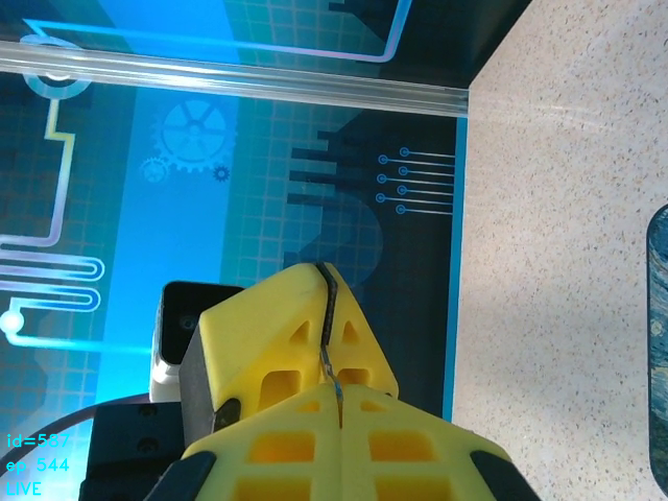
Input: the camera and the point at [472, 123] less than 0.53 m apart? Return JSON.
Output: {"value": false}
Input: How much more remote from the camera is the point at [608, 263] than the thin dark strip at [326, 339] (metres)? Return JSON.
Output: {"value_m": 0.223}
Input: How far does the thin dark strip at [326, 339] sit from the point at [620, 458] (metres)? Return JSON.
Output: {"value_m": 0.311}
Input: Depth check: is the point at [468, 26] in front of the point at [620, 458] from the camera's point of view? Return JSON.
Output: {"value": false}
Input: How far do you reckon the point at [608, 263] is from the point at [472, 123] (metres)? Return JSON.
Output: {"value_m": 0.412}
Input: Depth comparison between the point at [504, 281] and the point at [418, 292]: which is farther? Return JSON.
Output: {"value": "point at [418, 292]"}
